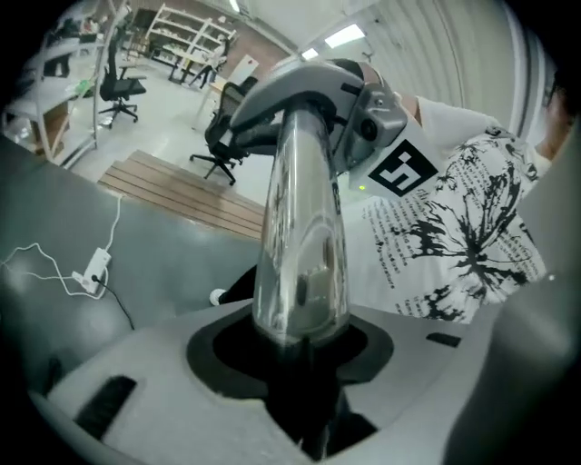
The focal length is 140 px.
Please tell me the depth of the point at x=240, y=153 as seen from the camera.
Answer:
The depth is 131.6cm.
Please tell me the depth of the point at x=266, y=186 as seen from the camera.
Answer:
The depth is 209.8cm.
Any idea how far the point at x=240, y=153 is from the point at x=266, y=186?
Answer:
~80.9cm
